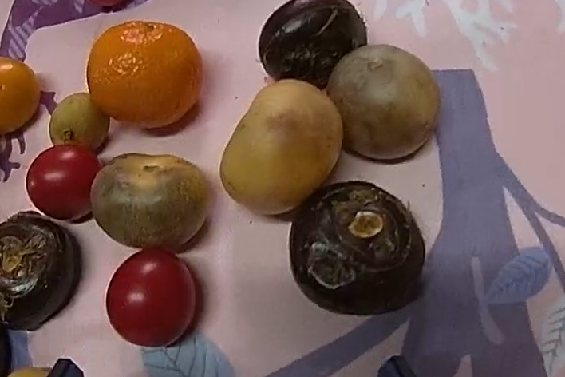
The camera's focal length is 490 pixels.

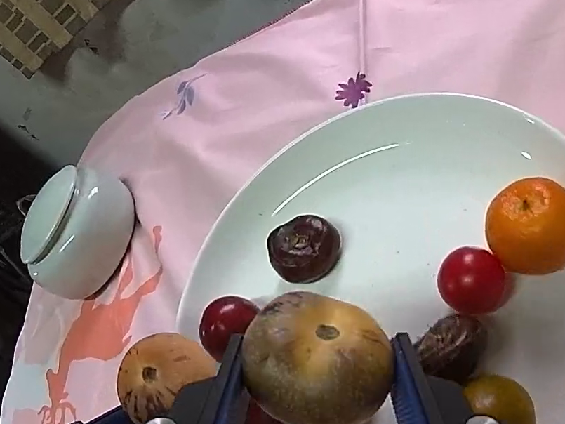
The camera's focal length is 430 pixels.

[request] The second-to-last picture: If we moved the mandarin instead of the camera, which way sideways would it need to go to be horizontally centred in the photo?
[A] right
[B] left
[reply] [A] right
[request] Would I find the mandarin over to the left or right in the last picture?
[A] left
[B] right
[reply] [B] right
